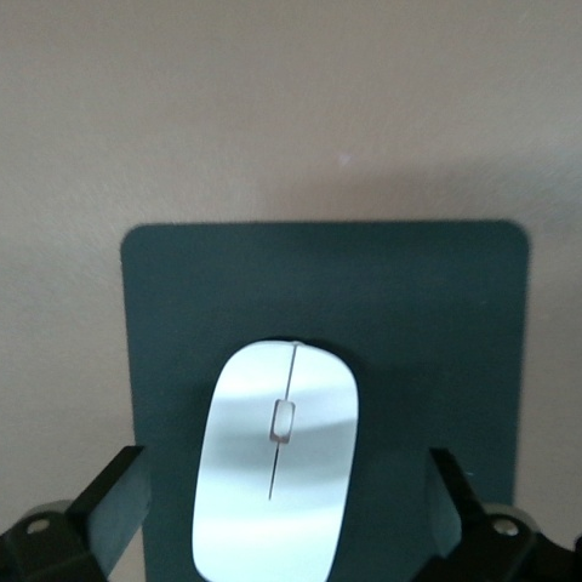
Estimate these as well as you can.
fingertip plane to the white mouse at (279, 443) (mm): 13
